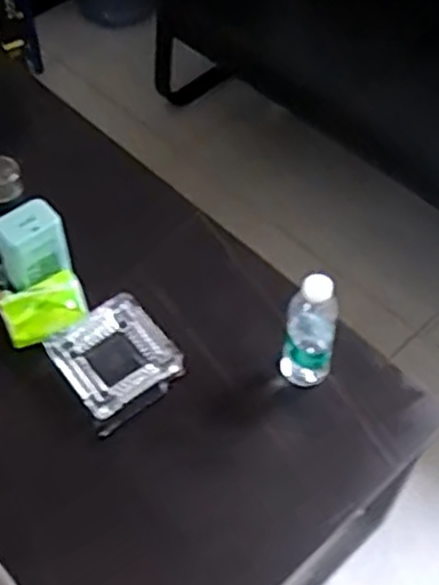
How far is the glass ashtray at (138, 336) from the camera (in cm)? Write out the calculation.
Opposite edges: (71, 387), (160, 328)
Physical span ≈ 16.0 cm
Span in pixels = √((160 - 71)² + (387 - 328)²) = 107 px
Focal length ≈ 780 px
Depth = focal length × physical span / span in pixels = 780 × 16.0 / 107 = 116.6 cm
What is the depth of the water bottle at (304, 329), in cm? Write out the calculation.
Opposite edges: (318, 272), (301, 387)
Physical span ≈ 15.9 cm
Span in pixels = √((318 - 301)² + (387 - 272)²) = 116 px
Depth = focal length × physical span / span in pixels = 780 × 15.9 / 116 = 106.9 cm
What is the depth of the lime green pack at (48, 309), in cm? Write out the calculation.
Opposite edges: (4, 326), (83, 291)
Physical span ≈ 13.0 cm
Span in pixels = √((83 - 4)² + (326 - 291)²) = 86 px
Depth = focal length × physical span / span in pixels = 780 × 13.0 / 86 = 117.9 cm
